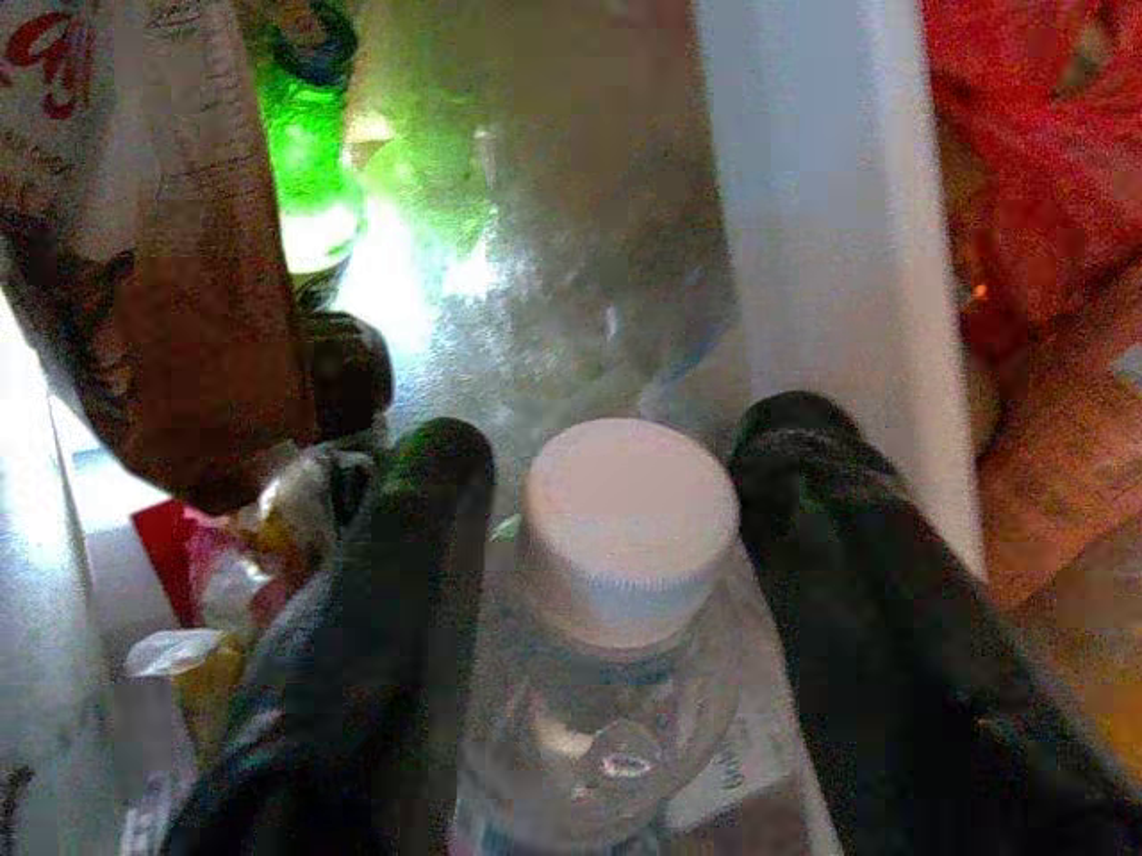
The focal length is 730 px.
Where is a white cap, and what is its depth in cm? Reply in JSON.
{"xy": [628, 535], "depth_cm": 8.7}
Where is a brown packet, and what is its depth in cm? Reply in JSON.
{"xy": [1060, 473], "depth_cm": 22.7}
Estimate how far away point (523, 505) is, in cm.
8.9
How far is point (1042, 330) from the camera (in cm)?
23.4
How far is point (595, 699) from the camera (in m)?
0.108
